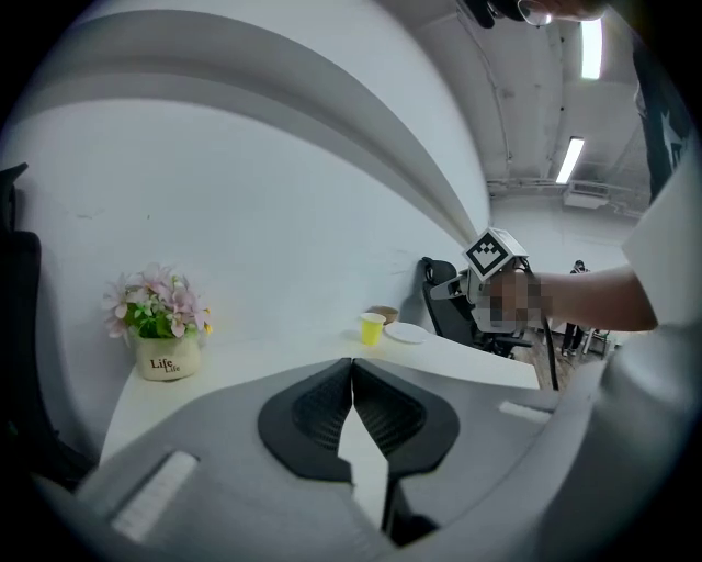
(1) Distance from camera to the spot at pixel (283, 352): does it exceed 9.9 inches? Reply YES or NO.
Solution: YES
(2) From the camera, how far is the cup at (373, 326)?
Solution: 17.4 inches
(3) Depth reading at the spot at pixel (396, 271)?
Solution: 30.5 inches
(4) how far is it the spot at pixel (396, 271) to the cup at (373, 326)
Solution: 15.9 inches
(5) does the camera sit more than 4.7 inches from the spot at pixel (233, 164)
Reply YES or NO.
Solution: YES
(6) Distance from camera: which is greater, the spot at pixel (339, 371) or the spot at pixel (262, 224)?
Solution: the spot at pixel (262, 224)
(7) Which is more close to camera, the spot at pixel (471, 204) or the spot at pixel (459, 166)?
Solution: the spot at pixel (459, 166)
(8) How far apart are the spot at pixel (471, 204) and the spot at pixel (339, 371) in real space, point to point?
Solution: 70.7 inches
